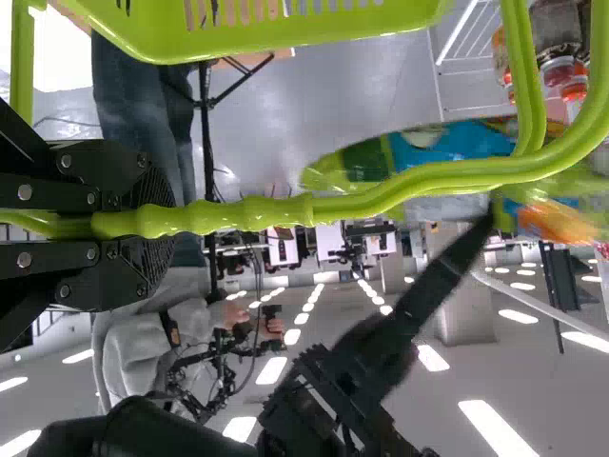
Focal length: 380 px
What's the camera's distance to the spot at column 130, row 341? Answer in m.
Somewhere near 1.083 metres.
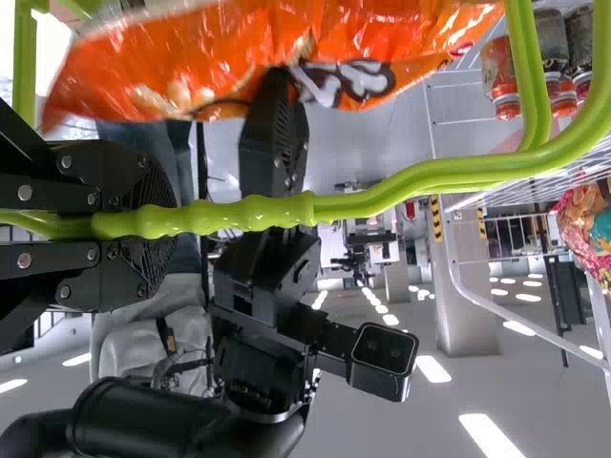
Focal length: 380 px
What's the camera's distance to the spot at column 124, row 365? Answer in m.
Somewhere near 1.078 metres.
